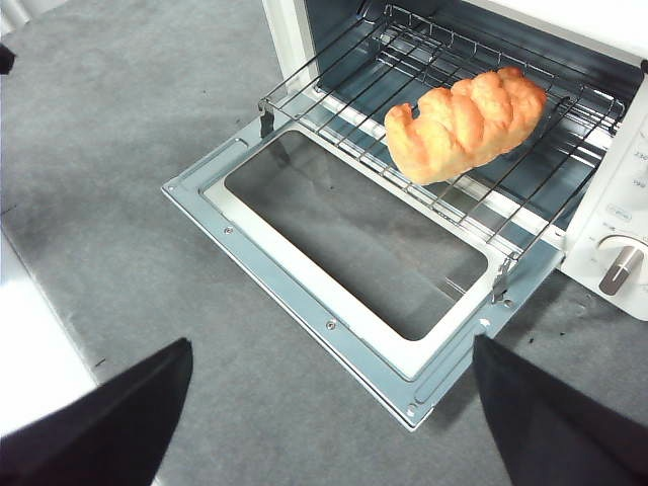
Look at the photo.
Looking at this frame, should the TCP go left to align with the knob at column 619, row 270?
No
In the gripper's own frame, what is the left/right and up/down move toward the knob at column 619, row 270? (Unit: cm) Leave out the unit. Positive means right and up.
[16.3, -3.8]
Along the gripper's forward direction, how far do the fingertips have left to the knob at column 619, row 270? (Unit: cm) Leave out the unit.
13.3
